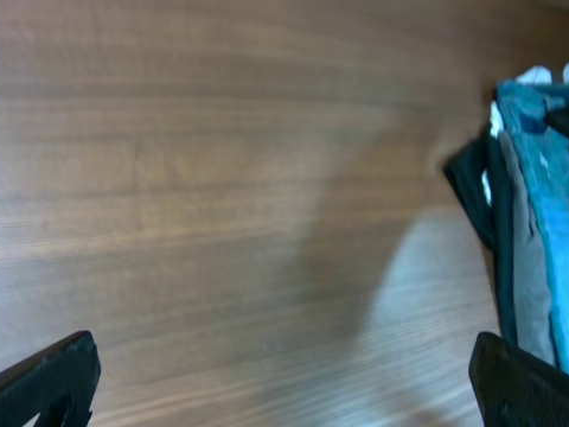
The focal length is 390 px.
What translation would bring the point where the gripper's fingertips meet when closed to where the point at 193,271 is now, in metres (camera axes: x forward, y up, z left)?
(0.272, -0.021, 0.086)

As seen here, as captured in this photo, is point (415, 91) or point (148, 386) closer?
point (148, 386)

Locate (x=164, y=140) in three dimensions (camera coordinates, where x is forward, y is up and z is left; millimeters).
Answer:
(377, 71, 118)

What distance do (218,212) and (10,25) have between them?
0.245 meters

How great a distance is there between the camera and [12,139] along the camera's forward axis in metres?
0.322

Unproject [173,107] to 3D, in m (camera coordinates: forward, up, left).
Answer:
(0.386, 0.106, 0.111)

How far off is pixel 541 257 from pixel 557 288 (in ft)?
0.155

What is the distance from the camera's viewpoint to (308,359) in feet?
1.321

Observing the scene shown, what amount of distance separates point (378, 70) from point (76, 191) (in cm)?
39.6

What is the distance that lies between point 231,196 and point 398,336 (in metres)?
0.259

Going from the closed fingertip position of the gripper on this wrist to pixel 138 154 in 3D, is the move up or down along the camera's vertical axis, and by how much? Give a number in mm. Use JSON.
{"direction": "up", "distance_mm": 89}

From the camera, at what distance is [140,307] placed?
342mm

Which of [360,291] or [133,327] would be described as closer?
[133,327]

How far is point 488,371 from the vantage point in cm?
8.7

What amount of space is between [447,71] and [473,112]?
0.242ft

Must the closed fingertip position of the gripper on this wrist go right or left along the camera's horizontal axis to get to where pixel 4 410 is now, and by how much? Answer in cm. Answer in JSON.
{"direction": "left", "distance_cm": 4.8}

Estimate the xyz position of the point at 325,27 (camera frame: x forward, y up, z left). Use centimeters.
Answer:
(48.7, 23.5, -5.2)

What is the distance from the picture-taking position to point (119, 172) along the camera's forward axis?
1.162 feet

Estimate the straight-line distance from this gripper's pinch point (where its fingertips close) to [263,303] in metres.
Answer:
0.303

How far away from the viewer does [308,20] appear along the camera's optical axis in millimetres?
477

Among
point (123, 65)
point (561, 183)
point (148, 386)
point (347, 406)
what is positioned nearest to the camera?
point (148, 386)

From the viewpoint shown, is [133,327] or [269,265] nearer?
[133,327]

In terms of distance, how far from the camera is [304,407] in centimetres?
39.2

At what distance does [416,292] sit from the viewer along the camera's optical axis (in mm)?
480

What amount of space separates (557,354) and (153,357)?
524mm

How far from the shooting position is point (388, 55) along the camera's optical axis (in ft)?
1.728

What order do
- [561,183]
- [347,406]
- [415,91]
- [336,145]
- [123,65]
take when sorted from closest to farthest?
[123,65], [347,406], [336,145], [415,91], [561,183]
